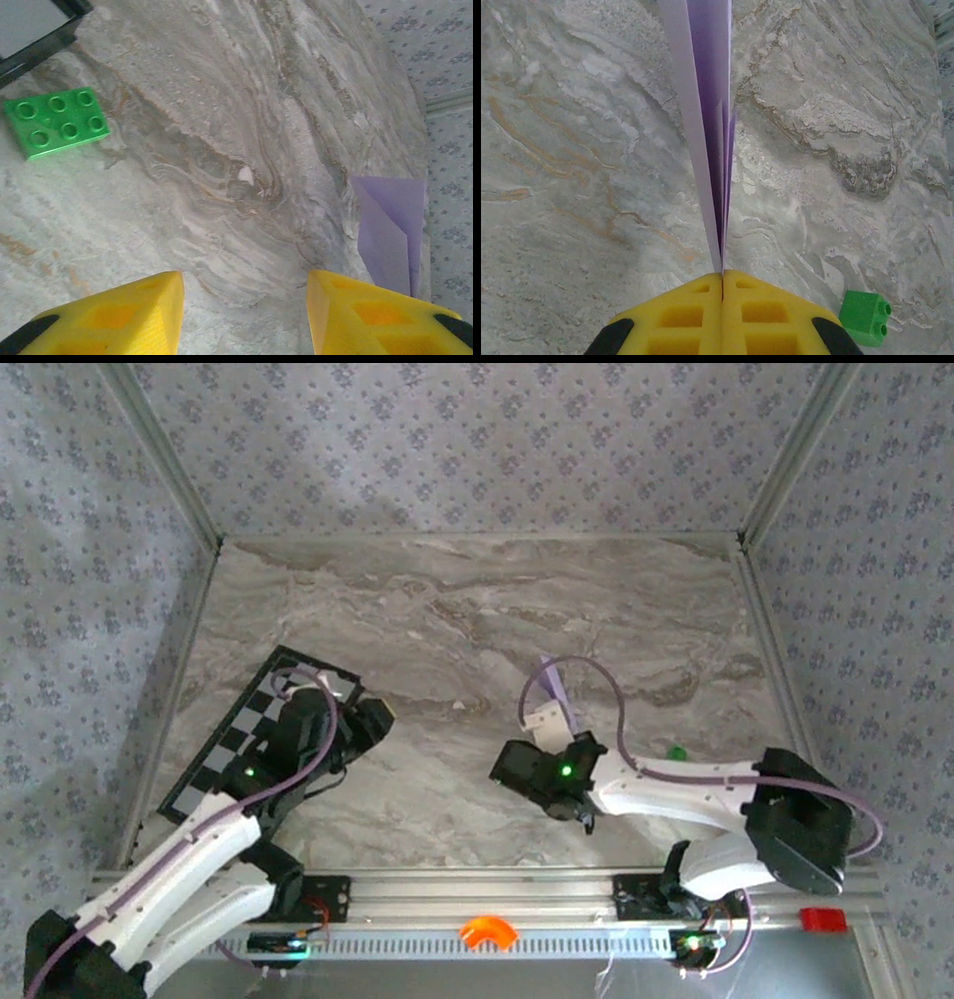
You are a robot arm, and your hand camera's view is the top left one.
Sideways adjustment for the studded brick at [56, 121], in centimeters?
11 cm to the left, roughly.
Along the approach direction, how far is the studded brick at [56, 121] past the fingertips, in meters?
Roughly 0.09 m.
